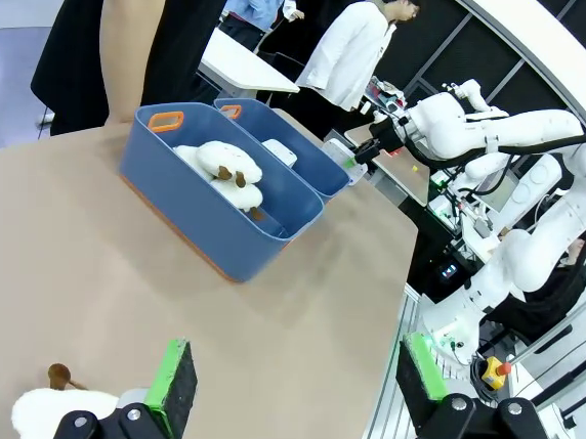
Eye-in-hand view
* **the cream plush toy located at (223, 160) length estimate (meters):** 0.103
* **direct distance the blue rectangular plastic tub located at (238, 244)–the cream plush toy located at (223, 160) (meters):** 0.143
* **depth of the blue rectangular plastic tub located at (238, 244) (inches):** 17.3
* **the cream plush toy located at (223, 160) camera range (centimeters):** 51.0
